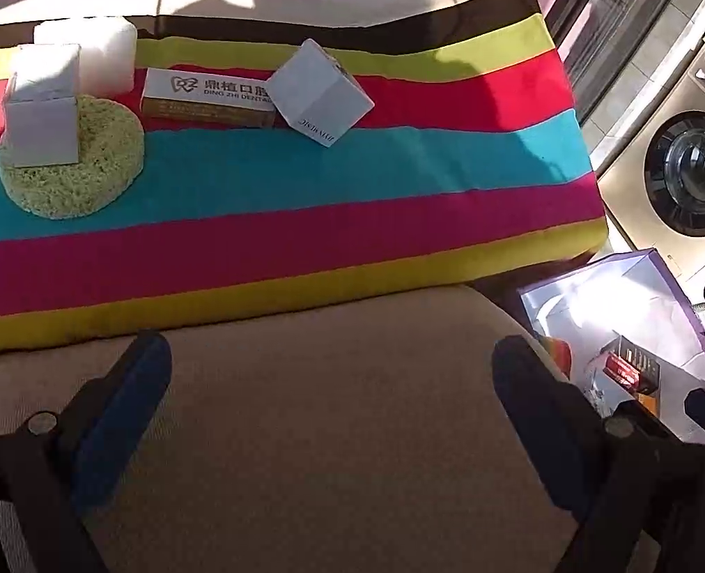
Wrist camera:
Query: The spot at <624, 44> vs the long dental box at <209, 99>: how much deeper into the scene is the first?
[A] 2879 mm
[B] 5139 mm
[C] 904 mm
[D] 1613 mm
Result: C
Query: Looking at this photo, is the striped cloth at <258, 200> or the purple box at <627, 325> farther from where the picture was taken?
[A] the purple box
[B] the striped cloth
Result: A
Query: Work out which of the white block at <87, 60> and the spot at <632, 268> is closer to the camera.
[A] the white block at <87, 60>
[B] the spot at <632, 268>
Result: A
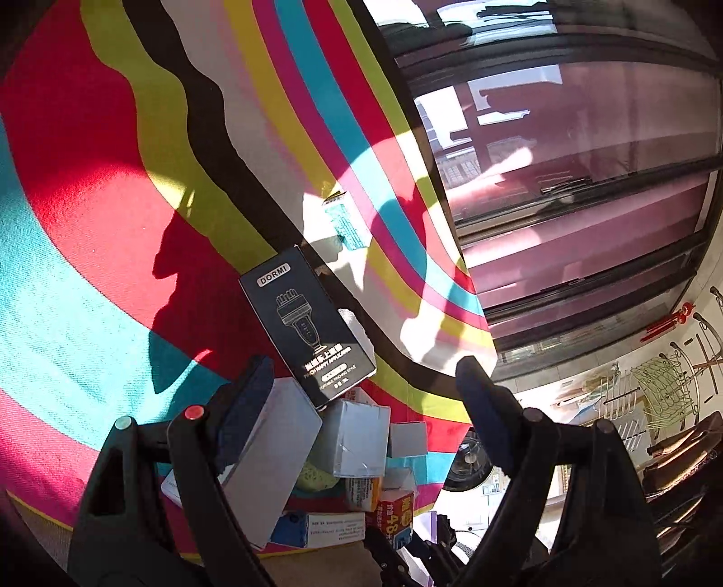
Query: Looking at this photo, is the spot at <188, 284> or the grey-white box at <275, 451> farther from where the picture was taken?
[A] the grey-white box at <275, 451>
[B] the spot at <188, 284>
Result: B
Query: Work out which of the spot at <571, 303> and the black DORMI box at <307, 325> is closer to the camera.
[A] the black DORMI box at <307, 325>
[B] the spot at <571, 303>
Result: A
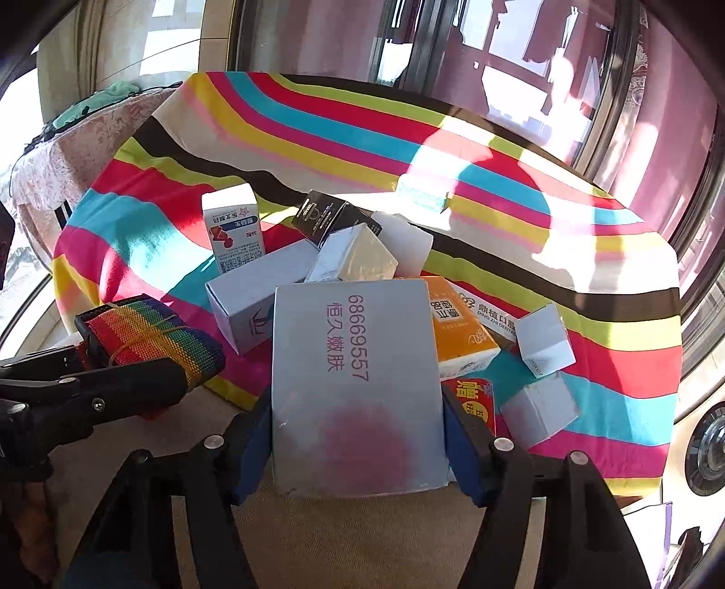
Query: Looking at this photo, is the spot at <247, 129> or the spot at <356, 401> farther from where the picture was taken?
[A] the spot at <356, 401>
[B] the spot at <247, 129>
Result: B
Query: Work out which of the spot at <379, 434> and the spot at <532, 342> is closer to the camera.
[A] the spot at <379, 434>
[B] the spot at <532, 342>
Result: A
